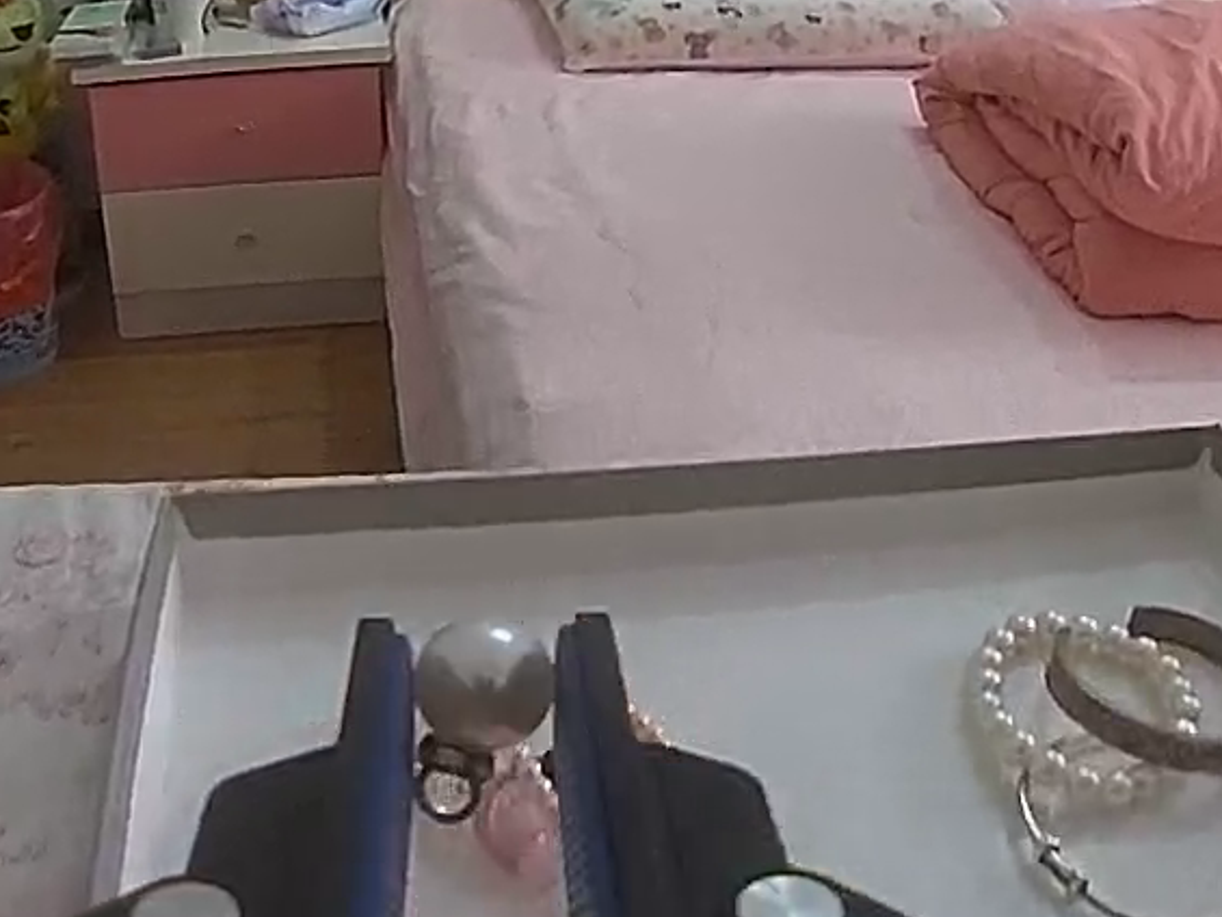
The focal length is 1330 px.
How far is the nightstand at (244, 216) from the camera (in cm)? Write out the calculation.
Real span ≈ 45.1 cm
Opposite edges: (230, 30), (253, 325)
Span in the image = √((253 - 230)² + (325 - 30)²) = 296 px
Depth = focal length × real span / span in the image = 1330 × 45.1 / 296 = 202.6 cm
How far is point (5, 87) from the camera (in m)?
1.932
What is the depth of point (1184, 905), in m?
0.252
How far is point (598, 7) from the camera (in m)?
1.743
